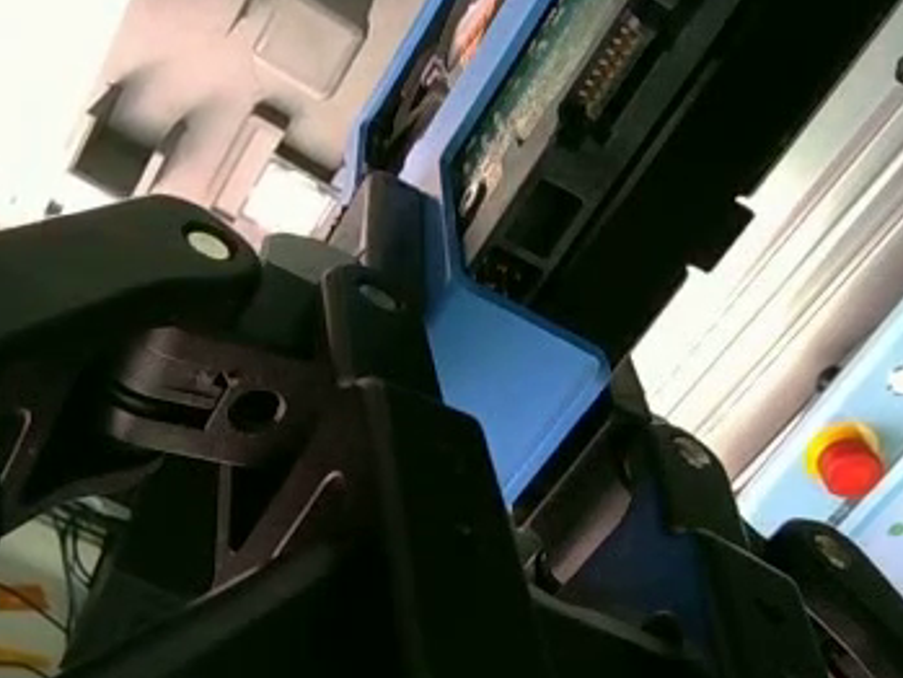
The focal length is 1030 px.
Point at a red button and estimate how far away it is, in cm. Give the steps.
Position in the image: (849, 467)
Opposite edges: (827, 489), (871, 445)
Size in pixels = sqrt((871 - 827)**2 + (489 - 445)**2) = 62 px
True size ~ 3.0 cm
Depth = focal length * true size / size in pixels = 1030 * 3.0 / 62 = 49.8 cm
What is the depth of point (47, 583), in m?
1.556
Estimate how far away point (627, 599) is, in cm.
11.1
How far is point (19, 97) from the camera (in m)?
0.484
